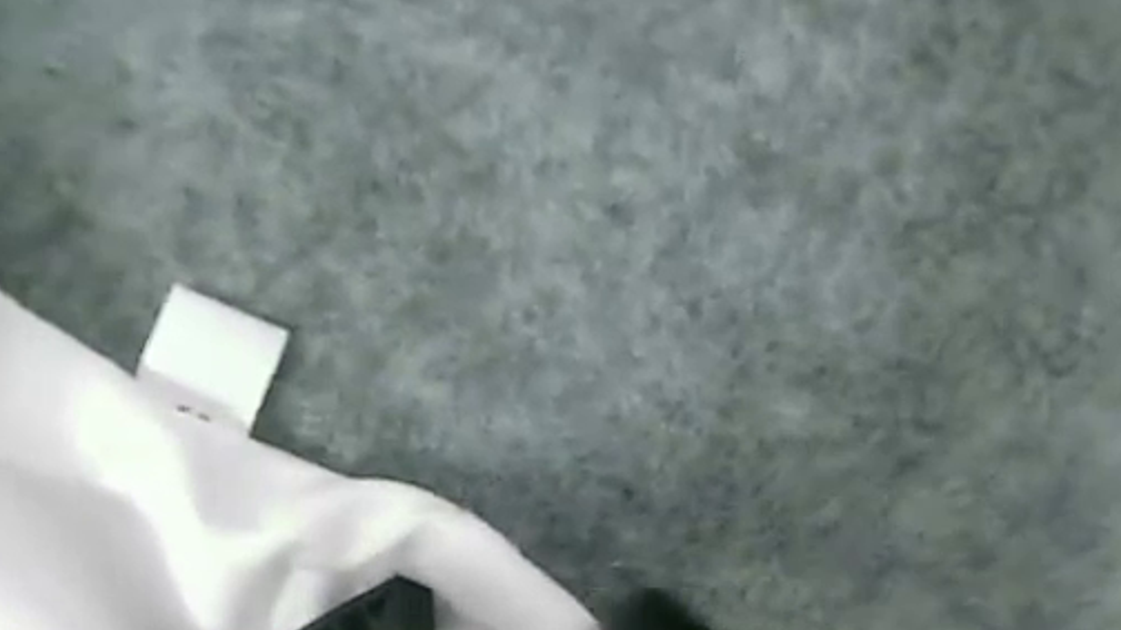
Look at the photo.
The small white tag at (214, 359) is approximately 0.6 inches in width.
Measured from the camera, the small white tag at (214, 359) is 4.5 inches away.
